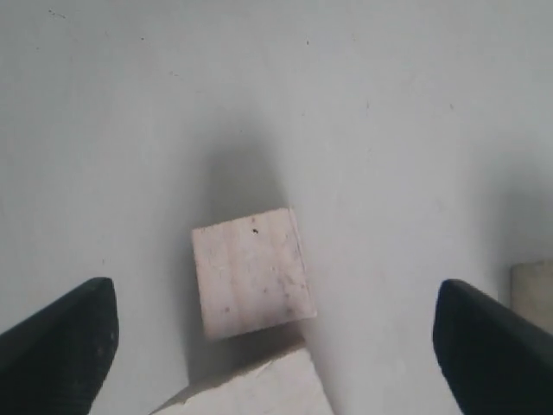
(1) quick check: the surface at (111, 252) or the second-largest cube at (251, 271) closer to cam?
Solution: The second-largest cube at (251, 271), by the look of it.
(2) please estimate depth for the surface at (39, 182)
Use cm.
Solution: About 31.7 centimeters.
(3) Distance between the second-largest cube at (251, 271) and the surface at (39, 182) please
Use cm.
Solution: ~19.0 centimeters
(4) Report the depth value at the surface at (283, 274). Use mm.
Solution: Its depth is about 230 millimeters.
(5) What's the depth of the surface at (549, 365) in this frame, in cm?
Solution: About 7.6 centimeters from the camera.
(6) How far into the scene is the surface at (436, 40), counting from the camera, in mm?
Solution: Close to 324 millimeters.
